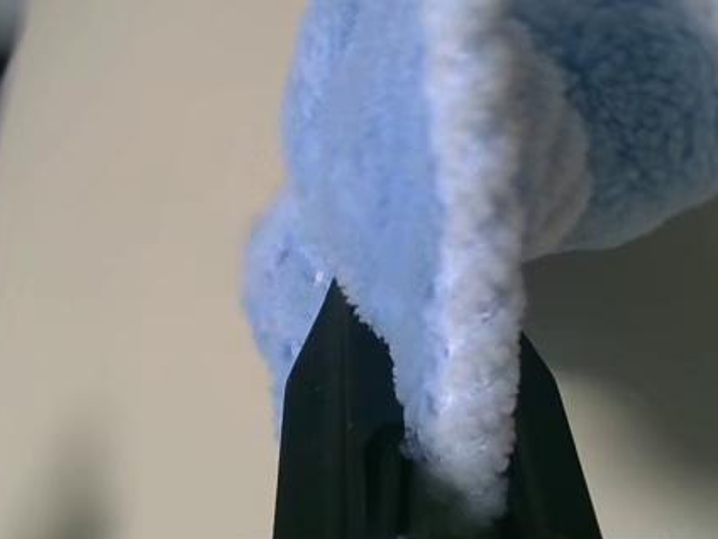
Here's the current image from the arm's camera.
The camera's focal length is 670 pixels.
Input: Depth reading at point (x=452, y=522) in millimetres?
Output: 79 mm, roughly.
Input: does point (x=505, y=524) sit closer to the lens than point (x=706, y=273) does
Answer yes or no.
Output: yes
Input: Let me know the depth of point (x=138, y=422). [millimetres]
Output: The camera is 330 mm from point (x=138, y=422).
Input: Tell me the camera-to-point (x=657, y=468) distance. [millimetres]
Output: Point (x=657, y=468) sits about 161 mm away.
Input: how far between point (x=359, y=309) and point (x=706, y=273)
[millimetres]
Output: It's about 104 mm.
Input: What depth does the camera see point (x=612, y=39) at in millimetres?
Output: Depth: 106 mm.
